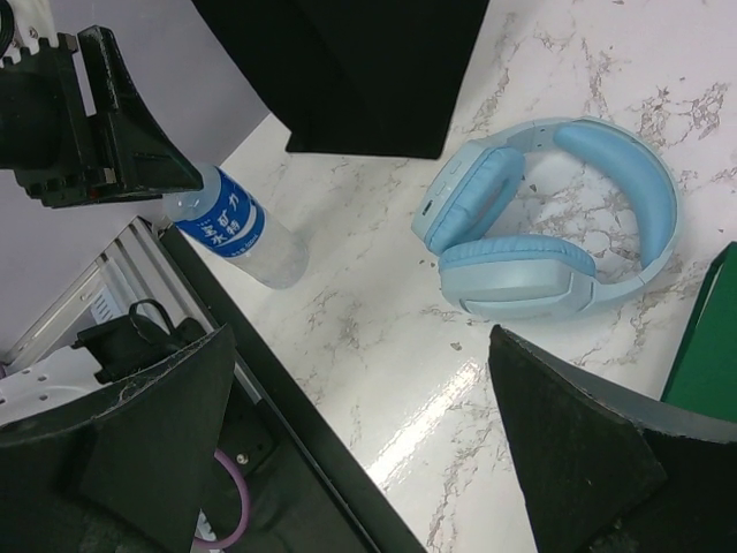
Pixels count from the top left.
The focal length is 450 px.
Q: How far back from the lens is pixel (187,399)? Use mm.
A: Roughly 110 millimetres from the viewpoint.
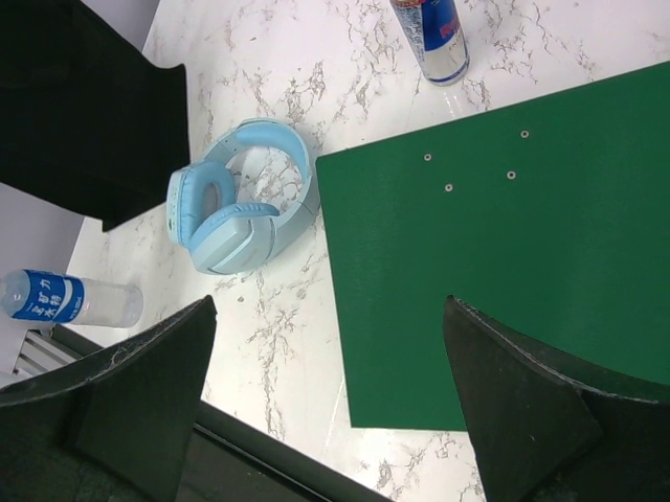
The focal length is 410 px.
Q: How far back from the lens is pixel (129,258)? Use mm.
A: Roughly 664 millimetres from the viewpoint.
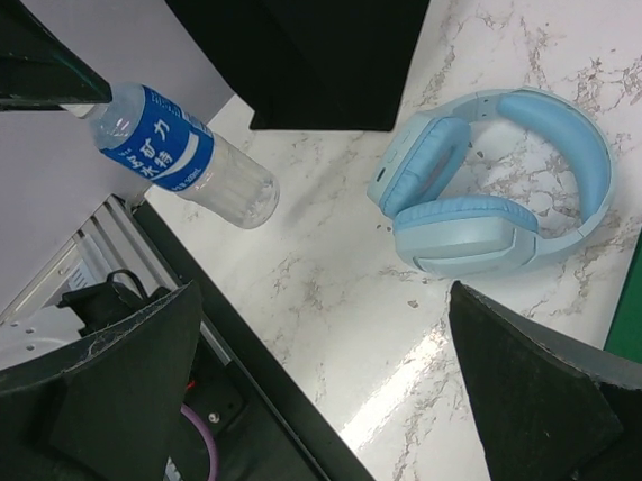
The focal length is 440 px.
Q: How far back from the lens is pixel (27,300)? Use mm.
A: Roughly 670 millimetres from the viewpoint.
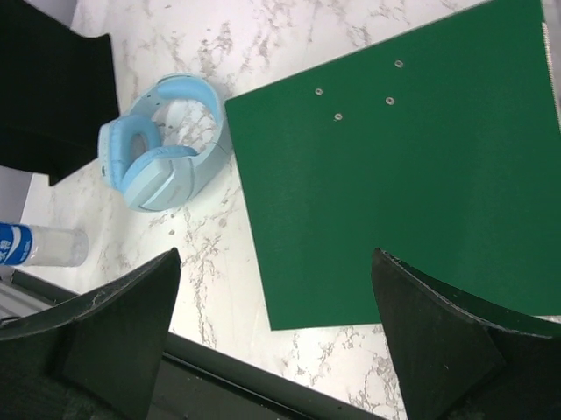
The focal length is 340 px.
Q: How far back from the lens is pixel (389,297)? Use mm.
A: Roughly 123 millimetres from the viewpoint.
